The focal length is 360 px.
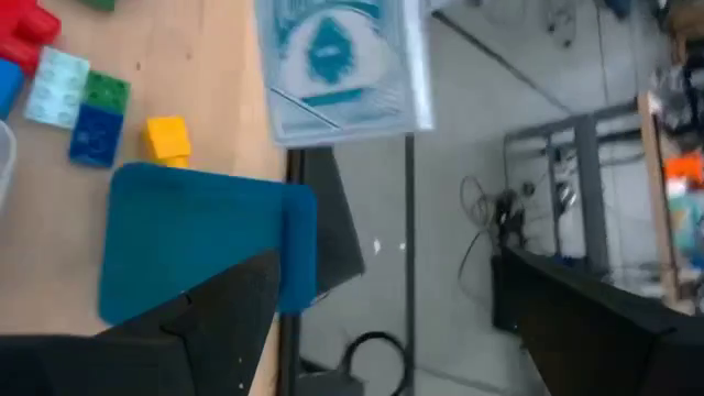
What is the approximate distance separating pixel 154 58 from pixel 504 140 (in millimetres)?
2534

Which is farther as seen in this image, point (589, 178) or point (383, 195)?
point (589, 178)

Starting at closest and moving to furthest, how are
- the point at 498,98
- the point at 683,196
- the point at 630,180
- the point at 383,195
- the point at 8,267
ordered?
the point at 8,267, the point at 383,195, the point at 683,196, the point at 498,98, the point at 630,180

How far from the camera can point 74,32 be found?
314 mm

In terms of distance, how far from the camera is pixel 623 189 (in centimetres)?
278.4

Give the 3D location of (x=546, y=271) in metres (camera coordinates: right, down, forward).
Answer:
(0.046, 0.017, 0.085)

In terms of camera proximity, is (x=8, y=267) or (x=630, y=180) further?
(x=630, y=180)

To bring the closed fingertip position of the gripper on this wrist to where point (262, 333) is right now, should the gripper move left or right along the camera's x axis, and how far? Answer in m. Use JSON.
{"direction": "left", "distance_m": 0.034}

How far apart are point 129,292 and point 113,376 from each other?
33.0cm

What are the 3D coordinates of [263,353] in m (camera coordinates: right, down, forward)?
(-0.099, 0.169, 0.390)

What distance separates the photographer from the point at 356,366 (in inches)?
57.38

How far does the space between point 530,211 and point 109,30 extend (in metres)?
2.651

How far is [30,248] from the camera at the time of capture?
28.0 cm

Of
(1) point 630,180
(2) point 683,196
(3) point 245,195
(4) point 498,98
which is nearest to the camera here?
(3) point 245,195

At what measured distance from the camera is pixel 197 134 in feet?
1.224

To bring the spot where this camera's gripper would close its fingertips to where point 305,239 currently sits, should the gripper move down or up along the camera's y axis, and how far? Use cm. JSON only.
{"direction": "down", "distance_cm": 2.4}

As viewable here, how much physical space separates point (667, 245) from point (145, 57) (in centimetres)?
222.6

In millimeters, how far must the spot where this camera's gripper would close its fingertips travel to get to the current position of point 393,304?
1622

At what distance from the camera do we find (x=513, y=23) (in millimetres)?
2858

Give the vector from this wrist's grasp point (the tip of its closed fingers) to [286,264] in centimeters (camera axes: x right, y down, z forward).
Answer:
(-8.6, 5.4, 29.0)

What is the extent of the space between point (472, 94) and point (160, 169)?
2341 mm

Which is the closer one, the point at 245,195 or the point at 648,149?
the point at 245,195

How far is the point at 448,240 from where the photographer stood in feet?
6.466

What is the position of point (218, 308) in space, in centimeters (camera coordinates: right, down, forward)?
(-2.6, 2.1, 6.8)

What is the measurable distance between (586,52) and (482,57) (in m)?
2.284

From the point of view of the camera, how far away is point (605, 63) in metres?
4.034

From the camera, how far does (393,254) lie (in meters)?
1.690
